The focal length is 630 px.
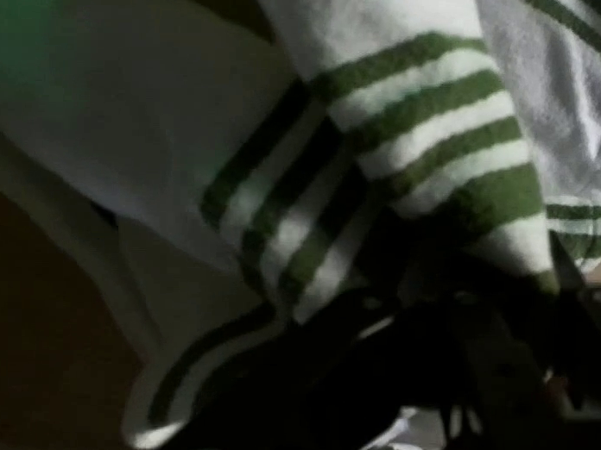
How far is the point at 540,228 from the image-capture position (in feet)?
0.450

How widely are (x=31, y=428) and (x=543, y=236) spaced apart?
0.922 ft

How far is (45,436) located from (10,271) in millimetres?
94

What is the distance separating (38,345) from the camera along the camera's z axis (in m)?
0.307

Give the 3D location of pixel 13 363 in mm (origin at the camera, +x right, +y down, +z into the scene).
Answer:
(-127, 62, 311)

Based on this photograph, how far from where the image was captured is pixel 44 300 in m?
0.295

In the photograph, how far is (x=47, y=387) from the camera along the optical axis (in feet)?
1.044

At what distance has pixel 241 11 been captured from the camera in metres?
0.237

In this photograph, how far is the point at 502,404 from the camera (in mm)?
87

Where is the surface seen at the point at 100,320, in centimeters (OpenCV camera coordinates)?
(-8.7, 4.2, 30.0)

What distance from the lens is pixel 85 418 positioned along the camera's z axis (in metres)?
0.328

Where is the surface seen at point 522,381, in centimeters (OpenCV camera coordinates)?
(3.3, 2.3, 9.1)

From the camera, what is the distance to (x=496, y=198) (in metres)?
0.134

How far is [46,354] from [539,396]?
26.8cm

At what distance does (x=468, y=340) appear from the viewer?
107 millimetres
